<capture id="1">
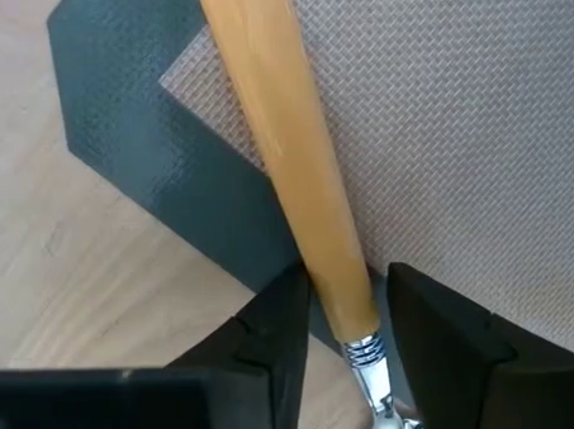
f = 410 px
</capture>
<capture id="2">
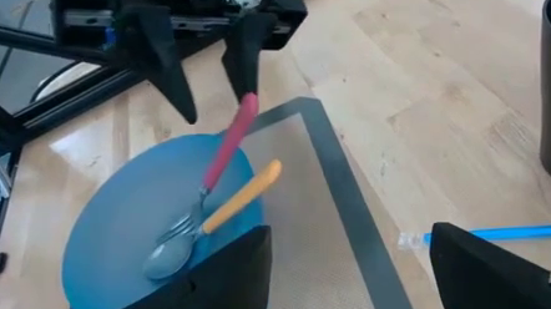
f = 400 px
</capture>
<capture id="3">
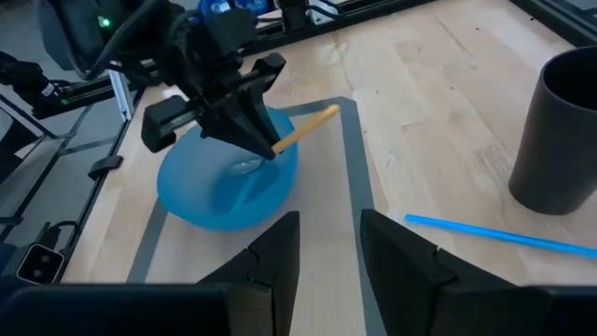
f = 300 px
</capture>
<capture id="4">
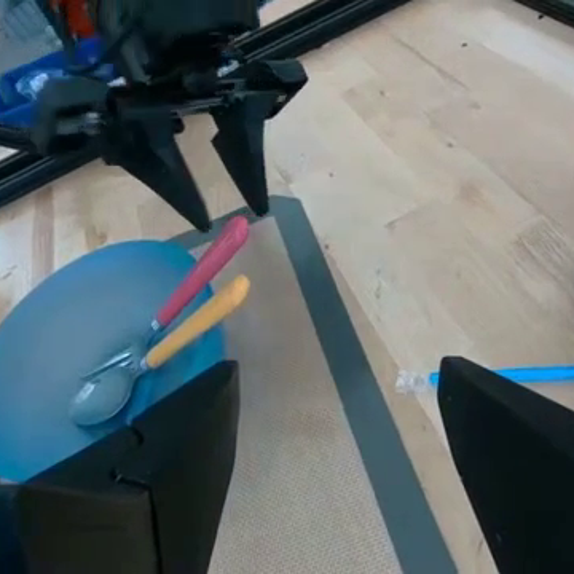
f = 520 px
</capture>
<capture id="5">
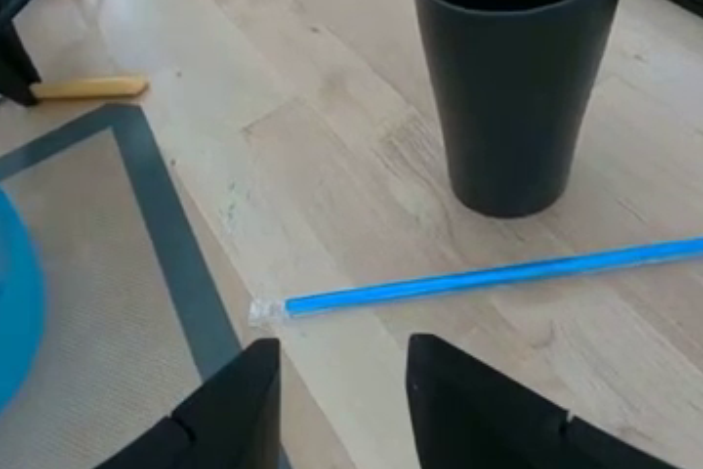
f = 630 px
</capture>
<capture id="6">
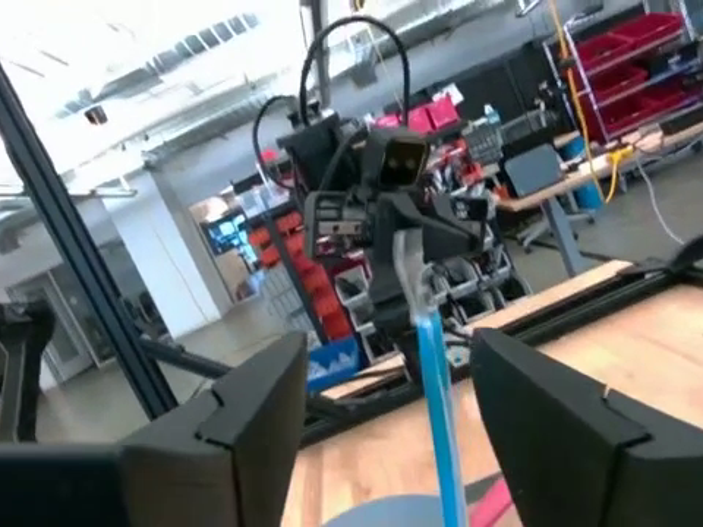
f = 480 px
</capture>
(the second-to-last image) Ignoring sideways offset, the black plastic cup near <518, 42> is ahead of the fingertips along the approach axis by 0.136 m.
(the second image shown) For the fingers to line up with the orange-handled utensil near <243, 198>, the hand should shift 0.059 m left.
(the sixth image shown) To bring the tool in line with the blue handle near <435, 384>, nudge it right.
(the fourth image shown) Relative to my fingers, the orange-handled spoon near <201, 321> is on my left.
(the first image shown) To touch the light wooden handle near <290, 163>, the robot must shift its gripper 0.013 m left, 0.034 m up and 0.013 m back.
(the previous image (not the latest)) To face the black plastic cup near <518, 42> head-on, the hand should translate 0.072 m right and 0.047 m up.
